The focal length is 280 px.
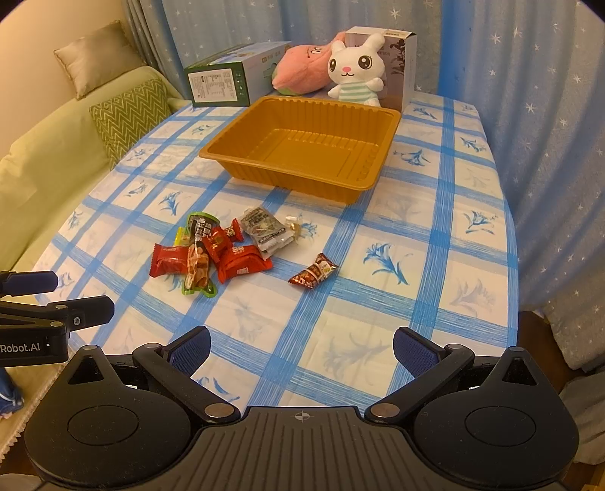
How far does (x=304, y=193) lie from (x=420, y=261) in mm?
194

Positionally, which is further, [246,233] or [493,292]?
[246,233]

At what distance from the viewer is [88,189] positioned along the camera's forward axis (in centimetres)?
112.7

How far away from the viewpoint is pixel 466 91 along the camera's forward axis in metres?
0.578

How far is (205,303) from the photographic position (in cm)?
32.0

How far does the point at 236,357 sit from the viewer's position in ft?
0.911

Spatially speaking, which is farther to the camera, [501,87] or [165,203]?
[501,87]

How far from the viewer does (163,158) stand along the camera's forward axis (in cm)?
53.5

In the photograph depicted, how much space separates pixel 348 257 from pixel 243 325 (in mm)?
145

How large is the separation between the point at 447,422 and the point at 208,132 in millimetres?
663

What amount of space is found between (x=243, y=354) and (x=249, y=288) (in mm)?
80

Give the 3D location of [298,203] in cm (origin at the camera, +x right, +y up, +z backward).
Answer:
(-0.4, 8.3, -40.0)

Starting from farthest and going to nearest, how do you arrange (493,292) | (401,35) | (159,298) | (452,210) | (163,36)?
(163,36) > (401,35) > (452,210) > (159,298) > (493,292)

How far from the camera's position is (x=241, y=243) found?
367mm

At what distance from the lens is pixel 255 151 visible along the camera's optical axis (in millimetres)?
487

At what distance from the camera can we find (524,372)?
62 millimetres

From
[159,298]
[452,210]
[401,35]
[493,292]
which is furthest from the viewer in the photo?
[401,35]

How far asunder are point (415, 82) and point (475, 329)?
0.690 m

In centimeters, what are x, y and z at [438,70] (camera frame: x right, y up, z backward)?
(36.9, 51.8, -57.2)

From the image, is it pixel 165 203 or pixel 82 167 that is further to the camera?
pixel 82 167

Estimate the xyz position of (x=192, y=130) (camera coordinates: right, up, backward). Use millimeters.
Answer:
(-260, 311, -587)

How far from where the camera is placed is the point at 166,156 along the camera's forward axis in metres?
0.536

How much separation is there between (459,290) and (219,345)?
0.906ft
